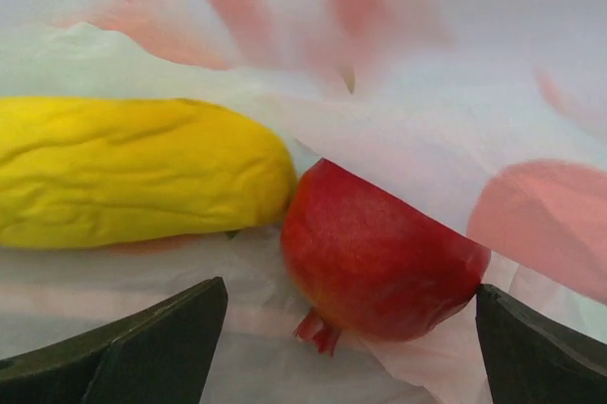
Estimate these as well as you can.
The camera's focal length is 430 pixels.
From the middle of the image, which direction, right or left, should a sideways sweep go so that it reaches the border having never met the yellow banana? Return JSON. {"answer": "right"}
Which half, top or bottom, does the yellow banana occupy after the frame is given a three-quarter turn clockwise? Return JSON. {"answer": "bottom"}
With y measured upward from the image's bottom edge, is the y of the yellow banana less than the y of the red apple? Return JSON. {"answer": "no"}
